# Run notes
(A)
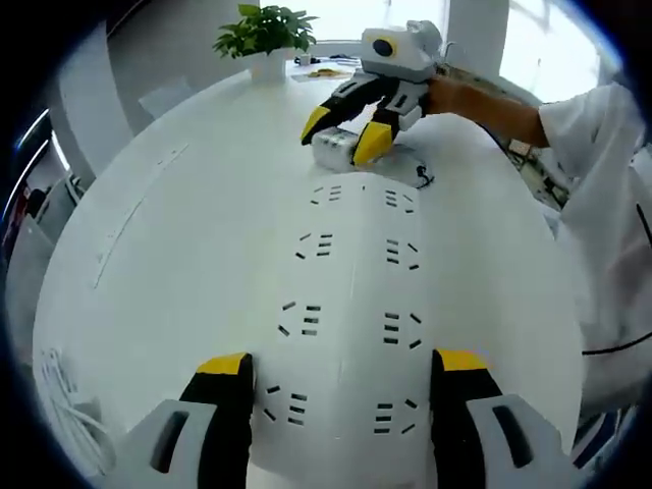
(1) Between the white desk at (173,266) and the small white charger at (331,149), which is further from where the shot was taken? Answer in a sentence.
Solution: The more distant is the small white charger.
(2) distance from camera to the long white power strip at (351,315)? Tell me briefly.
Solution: Approximately 10.7 centimeters.
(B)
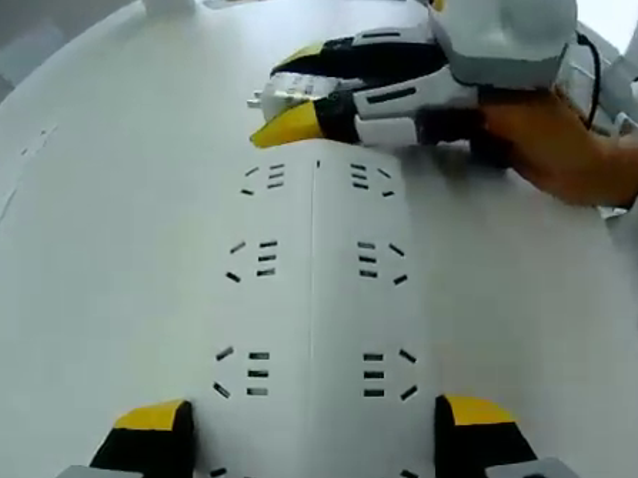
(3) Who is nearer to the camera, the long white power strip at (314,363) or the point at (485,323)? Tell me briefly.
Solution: Looks like the long white power strip at (314,363).
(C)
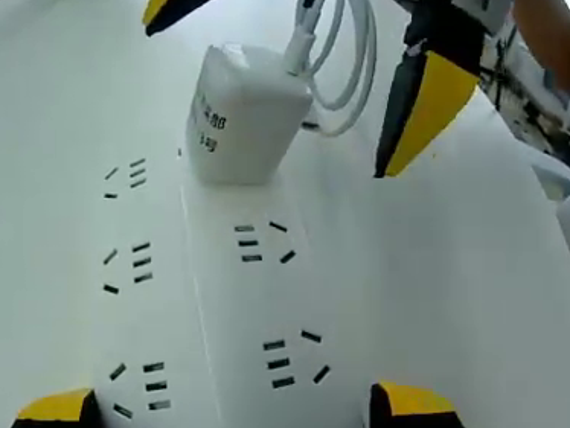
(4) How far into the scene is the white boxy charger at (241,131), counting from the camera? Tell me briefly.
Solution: About 11.5 centimeters.
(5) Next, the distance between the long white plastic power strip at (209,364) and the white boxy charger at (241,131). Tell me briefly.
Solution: approx 8.2 centimeters
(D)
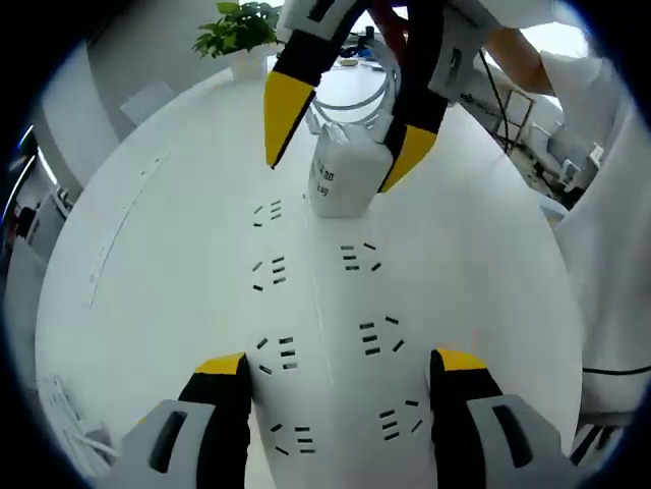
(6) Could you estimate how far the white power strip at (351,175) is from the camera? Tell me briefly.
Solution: Somewhere near 10.9 centimeters.
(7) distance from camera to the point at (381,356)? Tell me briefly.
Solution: Around 9.7 centimeters.
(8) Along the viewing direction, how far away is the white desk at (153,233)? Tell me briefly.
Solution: 17.6 centimeters, roughly.
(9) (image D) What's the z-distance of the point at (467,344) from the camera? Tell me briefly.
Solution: Approximately 11.8 centimeters.
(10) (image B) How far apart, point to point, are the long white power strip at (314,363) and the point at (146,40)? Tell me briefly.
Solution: Around 59.3 centimeters.
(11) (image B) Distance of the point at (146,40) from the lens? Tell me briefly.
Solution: Looks like 39.5 centimeters.
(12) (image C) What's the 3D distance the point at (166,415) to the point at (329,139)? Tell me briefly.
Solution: Looks like 17.9 centimeters.
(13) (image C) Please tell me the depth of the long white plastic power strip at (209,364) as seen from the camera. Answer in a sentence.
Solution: It's roughly 9.5 centimeters from the lens.
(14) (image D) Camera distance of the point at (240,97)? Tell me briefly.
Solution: About 38.8 centimeters from the camera.
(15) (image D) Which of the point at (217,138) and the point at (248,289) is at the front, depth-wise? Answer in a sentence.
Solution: The point at (248,289) is closer to the camera.
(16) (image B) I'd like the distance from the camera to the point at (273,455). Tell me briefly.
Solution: Roughly 7.6 centimeters.
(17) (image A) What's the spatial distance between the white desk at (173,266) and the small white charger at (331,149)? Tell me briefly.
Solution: Around 19.0 centimeters.
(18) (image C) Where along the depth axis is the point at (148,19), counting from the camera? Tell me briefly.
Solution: 10.4 centimeters from the camera.
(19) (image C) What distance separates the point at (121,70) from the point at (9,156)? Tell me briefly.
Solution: 12.3 centimeters
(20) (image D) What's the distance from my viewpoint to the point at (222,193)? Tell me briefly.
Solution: 19.7 centimeters, roughly.
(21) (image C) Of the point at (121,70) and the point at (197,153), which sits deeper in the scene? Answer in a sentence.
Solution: The point at (121,70) lies farther out.
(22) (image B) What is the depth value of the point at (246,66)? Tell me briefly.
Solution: Maybe 28.3 centimeters.
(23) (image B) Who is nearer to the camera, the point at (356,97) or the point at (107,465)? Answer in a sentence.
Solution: The point at (107,465) is closest.
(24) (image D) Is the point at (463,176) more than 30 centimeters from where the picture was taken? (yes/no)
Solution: no
